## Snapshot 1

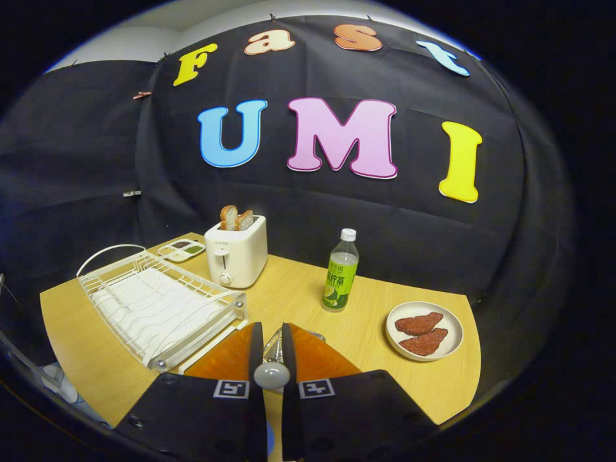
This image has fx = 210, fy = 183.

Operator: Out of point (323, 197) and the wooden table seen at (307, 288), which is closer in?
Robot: wooden table seen at (307, 288)
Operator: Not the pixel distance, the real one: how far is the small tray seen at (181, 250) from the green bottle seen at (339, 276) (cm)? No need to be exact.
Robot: 54
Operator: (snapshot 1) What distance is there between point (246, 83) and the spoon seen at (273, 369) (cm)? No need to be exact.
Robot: 89
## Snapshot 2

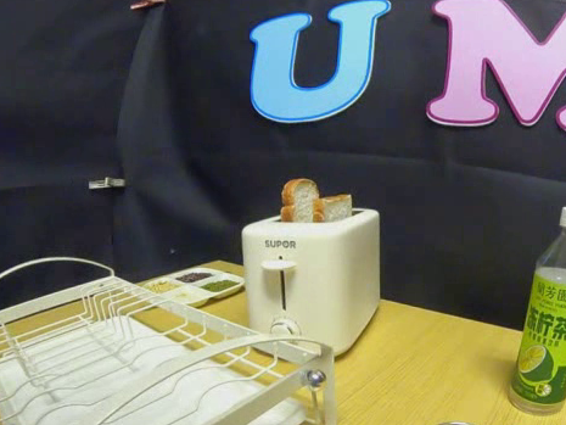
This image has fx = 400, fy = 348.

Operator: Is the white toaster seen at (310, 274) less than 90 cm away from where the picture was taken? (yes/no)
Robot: Yes.
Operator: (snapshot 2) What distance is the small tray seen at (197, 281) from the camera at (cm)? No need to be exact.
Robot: 66
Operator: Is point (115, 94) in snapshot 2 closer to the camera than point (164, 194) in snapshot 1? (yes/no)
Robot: No.
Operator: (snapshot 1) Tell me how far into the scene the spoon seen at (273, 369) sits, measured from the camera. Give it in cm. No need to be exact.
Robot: 7
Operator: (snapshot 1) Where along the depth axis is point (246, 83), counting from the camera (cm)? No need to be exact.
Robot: 57
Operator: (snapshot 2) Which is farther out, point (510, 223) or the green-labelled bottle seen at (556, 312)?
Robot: point (510, 223)
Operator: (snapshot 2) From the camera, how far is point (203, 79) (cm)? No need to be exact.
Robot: 90
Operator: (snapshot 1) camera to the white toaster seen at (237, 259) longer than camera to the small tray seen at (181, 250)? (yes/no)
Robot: No.
